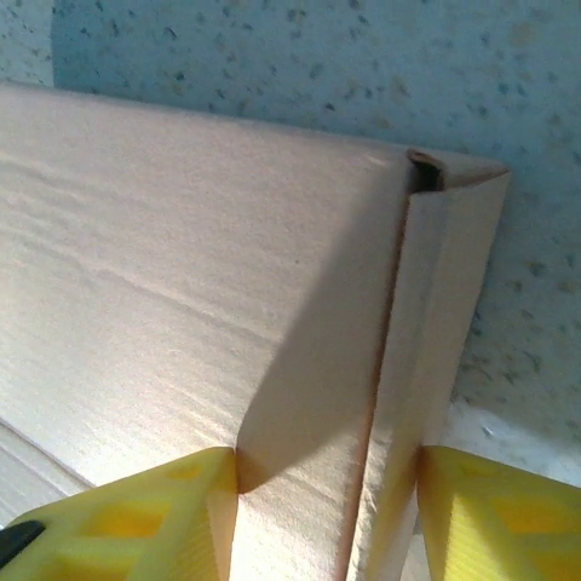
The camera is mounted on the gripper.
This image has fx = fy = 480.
### To point the jaws dead-on at the cardboard seen at (172, 283), how much should they move horizontally and vertically in the gripper frame?
A: right by 0.03 m, up by 0.03 m B: left by 0.03 m, down by 0.03 m C: left by 0.03 m, up by 0.03 m D: right by 0.03 m, down by 0.03 m
C

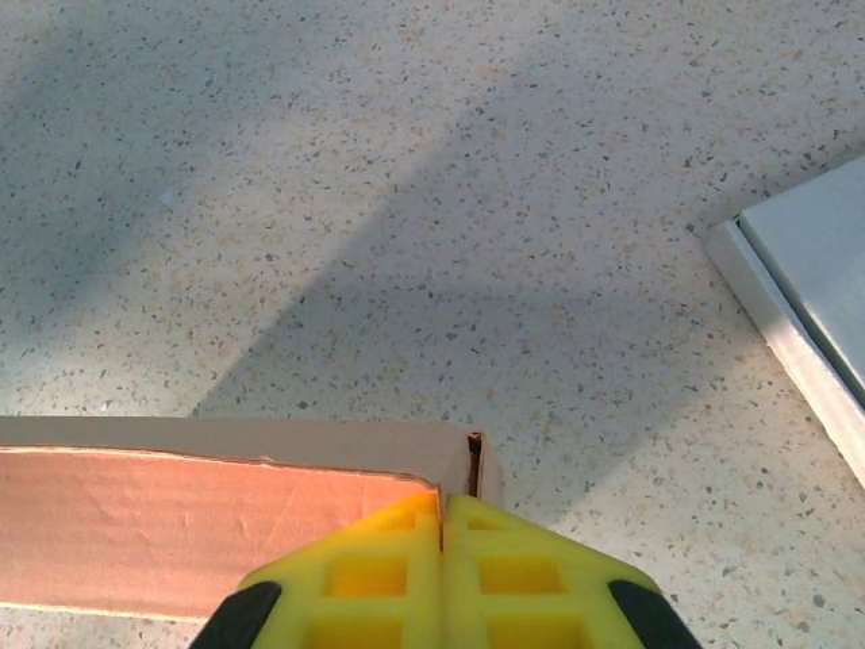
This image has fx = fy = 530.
### To point the jaws dead-on at the box seen at (788, 256), how much should they move horizontally and vertically in the gripper frame?
A: right by 0.12 m, up by 0.02 m B: left by 0.12 m, up by 0.02 m
A

